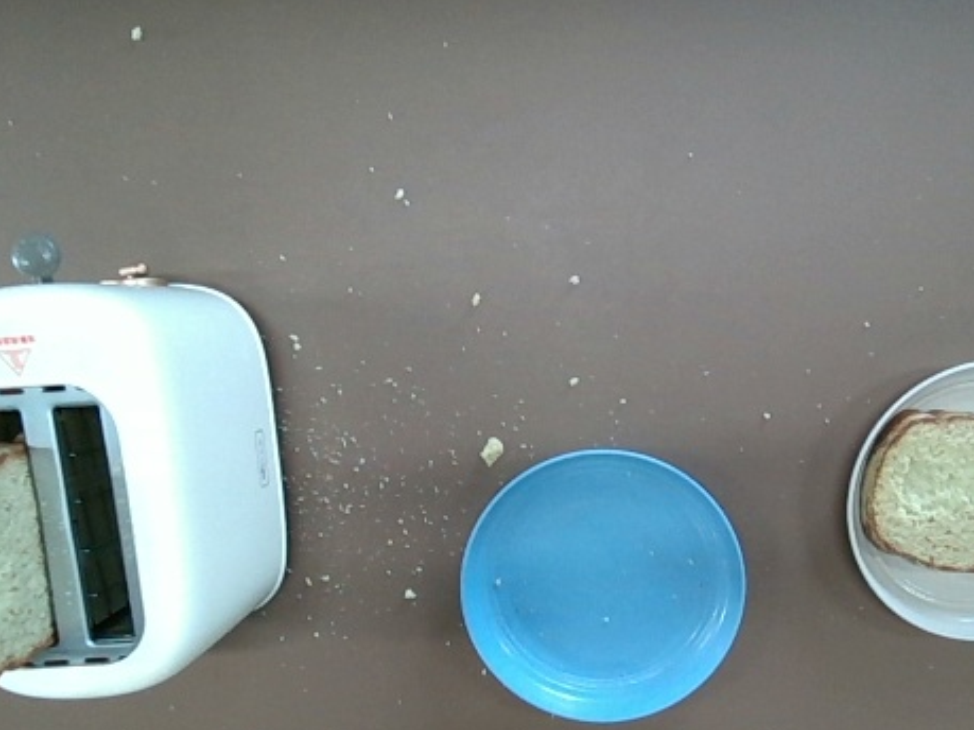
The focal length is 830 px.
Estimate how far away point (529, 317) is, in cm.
56.4
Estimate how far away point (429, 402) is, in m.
0.574
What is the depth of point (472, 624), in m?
0.575
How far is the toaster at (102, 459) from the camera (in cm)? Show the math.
True size: about 21.4 cm
Edges: (75, 282), (137, 689)
Size in pixels = sqrt((137 - 75)^2 + (689 - 282)^2) = 412 px
Depth = focal length * true size / size in pixels = 830 * 21.4 / 412 = 43.1 cm
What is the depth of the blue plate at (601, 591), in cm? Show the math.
True size: about 19.8 cm
Edges: (461, 585), (745, 585)
Size in pixels = 745 - 461 = 284 px
Depth = focal length * true size / size in pixels = 830 * 19.8 / 284 = 57.9 cm
